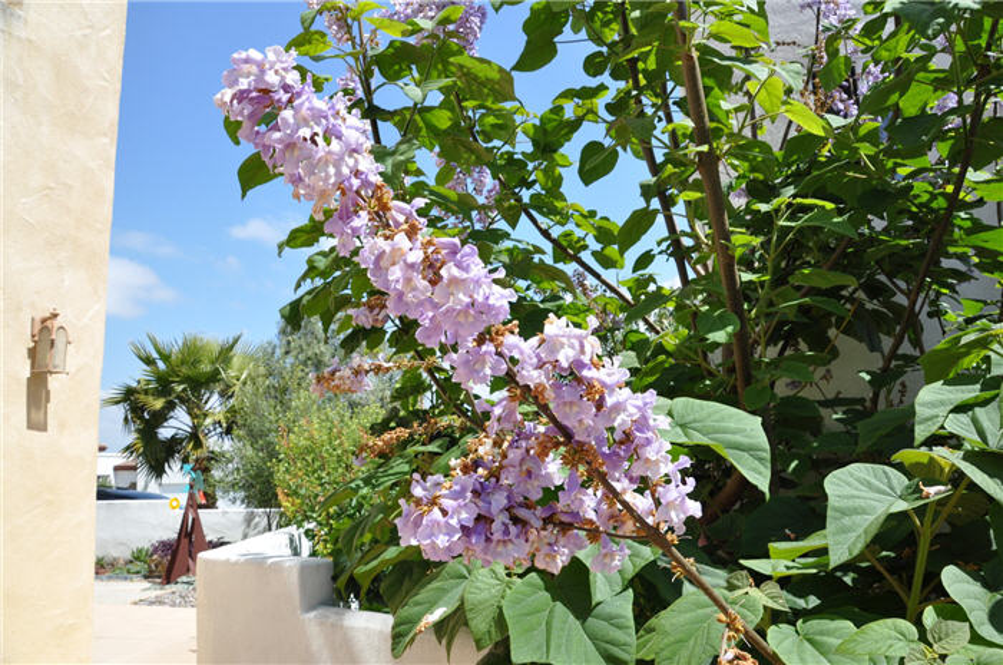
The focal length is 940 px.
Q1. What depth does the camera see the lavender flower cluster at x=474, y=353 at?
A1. It's roughly 899mm from the lens.

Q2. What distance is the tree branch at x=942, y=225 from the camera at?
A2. It's roughly 1532mm from the lens.

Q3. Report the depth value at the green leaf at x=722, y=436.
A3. About 1131mm from the camera.

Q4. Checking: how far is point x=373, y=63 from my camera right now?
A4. 1568mm from the camera.

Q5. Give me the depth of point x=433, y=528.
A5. Point x=433, y=528 sits about 927mm away.

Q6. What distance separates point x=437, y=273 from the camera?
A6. 886mm or so.

